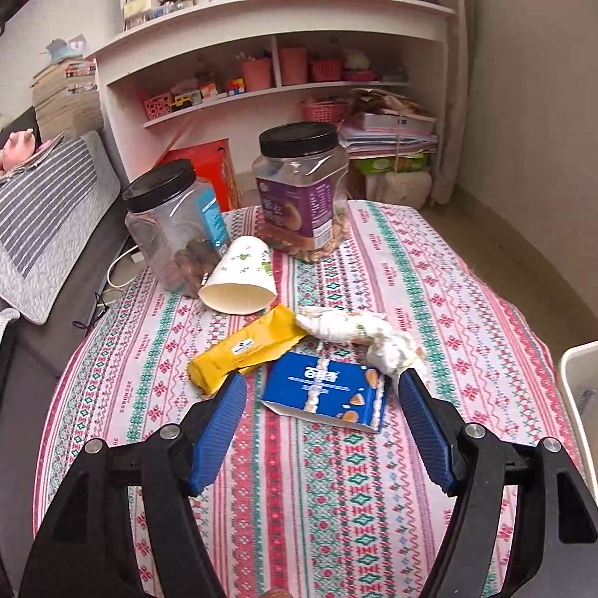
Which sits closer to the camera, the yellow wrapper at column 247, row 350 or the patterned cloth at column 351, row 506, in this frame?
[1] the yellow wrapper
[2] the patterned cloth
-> 2
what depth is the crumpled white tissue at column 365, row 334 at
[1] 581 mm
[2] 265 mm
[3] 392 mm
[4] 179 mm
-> 2
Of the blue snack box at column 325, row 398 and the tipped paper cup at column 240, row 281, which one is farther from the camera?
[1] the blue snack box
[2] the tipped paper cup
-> 2
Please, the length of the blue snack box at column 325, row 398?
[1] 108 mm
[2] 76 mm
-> 1
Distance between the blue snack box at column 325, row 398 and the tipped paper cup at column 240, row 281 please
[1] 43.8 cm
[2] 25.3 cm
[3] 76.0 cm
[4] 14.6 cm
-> 4
